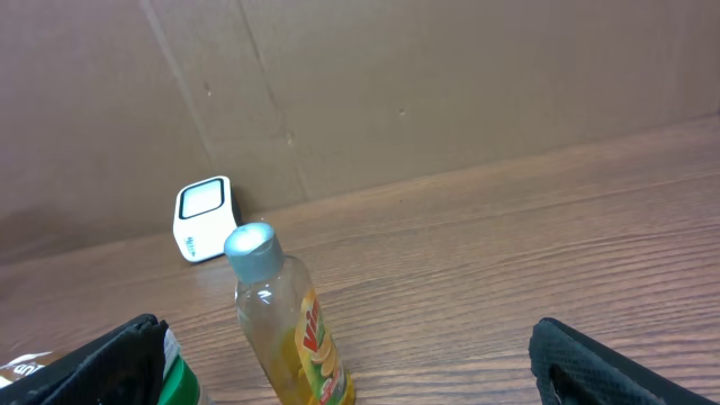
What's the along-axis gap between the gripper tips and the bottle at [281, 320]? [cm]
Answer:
9.8
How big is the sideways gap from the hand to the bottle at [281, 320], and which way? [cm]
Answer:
left: 4.6
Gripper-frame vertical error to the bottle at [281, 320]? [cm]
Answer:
down: 8.6
